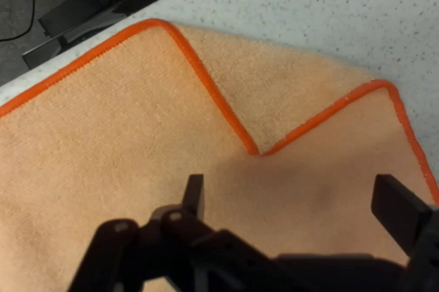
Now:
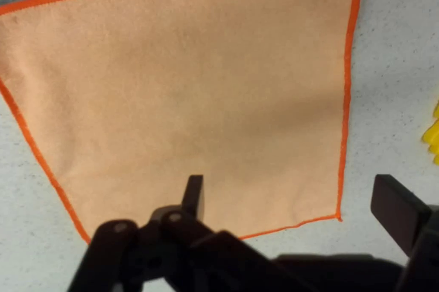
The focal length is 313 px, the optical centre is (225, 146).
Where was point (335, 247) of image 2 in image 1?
out of view
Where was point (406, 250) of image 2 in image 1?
on the gripper
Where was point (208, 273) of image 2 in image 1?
on the gripper
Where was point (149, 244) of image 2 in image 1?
on the gripper
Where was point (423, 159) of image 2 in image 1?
out of view
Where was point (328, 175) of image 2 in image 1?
hidden
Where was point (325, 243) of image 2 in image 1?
out of view
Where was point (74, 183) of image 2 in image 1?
out of view
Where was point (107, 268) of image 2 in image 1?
on the gripper
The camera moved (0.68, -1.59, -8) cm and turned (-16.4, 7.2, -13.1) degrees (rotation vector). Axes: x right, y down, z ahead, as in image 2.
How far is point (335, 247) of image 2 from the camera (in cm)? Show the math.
In image 1: out of view, so can't triangulate
Depth ≈ 39.7 cm
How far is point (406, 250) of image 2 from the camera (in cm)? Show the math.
In image 1: it moves with the camera, so can't triangulate
Depth ≈ 13.3 cm
